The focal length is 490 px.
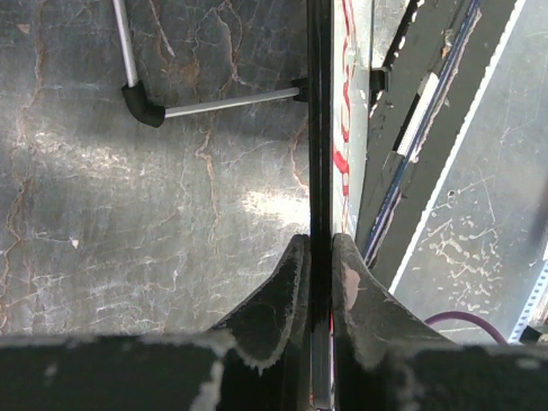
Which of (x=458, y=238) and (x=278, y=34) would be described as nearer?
(x=278, y=34)

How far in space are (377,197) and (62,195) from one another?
0.23 m

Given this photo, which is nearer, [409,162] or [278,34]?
[278,34]

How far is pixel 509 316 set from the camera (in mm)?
654

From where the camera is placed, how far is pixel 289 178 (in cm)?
32.8

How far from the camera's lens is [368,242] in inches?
15.74

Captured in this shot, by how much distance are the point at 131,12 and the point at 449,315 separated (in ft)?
1.51

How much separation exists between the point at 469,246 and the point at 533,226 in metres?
0.15

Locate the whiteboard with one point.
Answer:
[352, 137]

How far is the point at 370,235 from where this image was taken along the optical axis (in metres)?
0.40

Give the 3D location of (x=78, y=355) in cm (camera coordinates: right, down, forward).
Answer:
(-1.3, 1.0, 3.5)

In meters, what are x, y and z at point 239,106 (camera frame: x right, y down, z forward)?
(-0.020, -0.058, 0.285)

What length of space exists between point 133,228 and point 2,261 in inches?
2.44

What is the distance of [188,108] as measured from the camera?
0.867ft

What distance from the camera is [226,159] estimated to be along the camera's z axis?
0.966ft

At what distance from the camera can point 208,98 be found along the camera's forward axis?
10.69 inches

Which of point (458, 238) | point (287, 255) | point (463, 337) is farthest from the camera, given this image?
point (463, 337)

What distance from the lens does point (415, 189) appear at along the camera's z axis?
0.41 meters
